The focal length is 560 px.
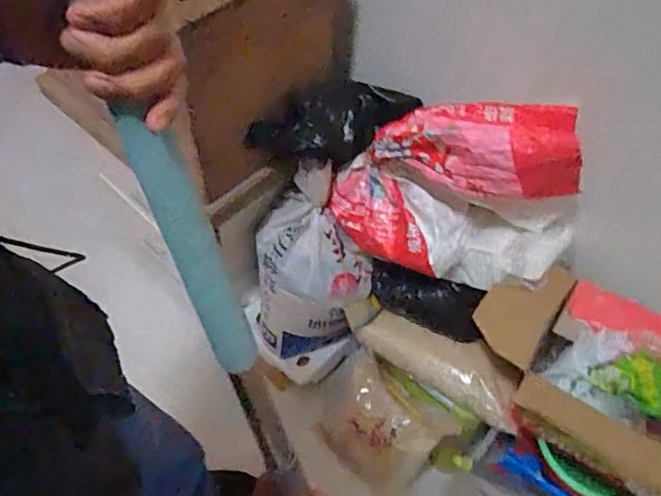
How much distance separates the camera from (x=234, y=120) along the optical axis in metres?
1.005

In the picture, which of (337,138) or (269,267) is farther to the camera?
(269,267)

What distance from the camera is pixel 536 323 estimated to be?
101.6 cm

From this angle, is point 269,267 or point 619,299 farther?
point 269,267

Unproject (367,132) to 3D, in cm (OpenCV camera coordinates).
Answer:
(6.8, -21.2, 103.2)

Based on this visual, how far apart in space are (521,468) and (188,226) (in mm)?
1056

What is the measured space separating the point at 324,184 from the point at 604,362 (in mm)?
568

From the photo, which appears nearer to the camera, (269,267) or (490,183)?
(490,183)

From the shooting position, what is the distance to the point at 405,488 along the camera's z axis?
1.232m

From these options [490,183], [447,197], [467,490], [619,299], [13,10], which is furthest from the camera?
[467,490]

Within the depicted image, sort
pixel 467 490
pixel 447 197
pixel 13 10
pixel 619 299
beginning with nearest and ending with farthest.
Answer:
pixel 13 10 → pixel 619 299 → pixel 447 197 → pixel 467 490

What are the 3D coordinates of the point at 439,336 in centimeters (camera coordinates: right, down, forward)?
(21.9, 17.7, 112.5)

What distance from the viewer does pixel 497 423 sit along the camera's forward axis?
108.4cm

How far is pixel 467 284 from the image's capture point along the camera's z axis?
1064mm

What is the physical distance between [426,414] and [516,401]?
19.1cm

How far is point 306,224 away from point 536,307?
46.1 cm

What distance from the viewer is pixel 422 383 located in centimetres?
115.7

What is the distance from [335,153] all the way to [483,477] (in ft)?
2.428

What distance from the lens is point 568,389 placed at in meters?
0.940

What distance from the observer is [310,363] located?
1354 millimetres

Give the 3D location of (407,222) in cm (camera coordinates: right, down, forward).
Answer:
(13.8, -4.6, 100.2)

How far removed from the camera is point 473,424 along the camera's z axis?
1.114 m

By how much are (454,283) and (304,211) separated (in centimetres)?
32.4
